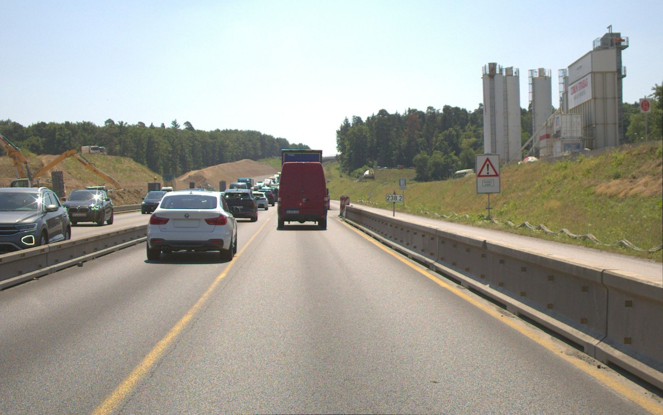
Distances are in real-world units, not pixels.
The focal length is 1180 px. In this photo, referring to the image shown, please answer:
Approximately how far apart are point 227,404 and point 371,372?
189 centimetres

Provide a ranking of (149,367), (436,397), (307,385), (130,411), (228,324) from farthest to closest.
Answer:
(228,324) > (149,367) > (307,385) > (436,397) > (130,411)

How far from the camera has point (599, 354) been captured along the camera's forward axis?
10.7 meters

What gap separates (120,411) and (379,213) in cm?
3371

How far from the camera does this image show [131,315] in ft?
46.8

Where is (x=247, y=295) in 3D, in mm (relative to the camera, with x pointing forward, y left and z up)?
(17249, 1196, -1333)

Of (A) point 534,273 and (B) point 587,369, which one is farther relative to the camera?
(A) point 534,273

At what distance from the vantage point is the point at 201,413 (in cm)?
812

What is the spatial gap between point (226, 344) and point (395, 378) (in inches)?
99.0

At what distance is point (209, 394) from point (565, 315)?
199 inches

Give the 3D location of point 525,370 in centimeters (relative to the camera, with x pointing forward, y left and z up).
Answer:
(1006, -167, -141)

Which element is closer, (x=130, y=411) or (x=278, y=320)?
(x=130, y=411)

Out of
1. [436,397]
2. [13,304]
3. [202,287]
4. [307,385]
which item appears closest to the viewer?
[436,397]

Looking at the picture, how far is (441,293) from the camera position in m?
17.5

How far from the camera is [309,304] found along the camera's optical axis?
1598cm

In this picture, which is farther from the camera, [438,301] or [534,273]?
[438,301]

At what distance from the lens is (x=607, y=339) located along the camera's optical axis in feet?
34.9

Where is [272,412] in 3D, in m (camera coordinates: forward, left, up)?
(8.11, 0.39, -1.42)

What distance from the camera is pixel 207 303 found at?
15.9m

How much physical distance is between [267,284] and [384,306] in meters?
3.95

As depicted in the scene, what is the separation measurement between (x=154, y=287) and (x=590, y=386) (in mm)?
10209

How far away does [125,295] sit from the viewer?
16.9m

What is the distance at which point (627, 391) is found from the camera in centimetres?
916
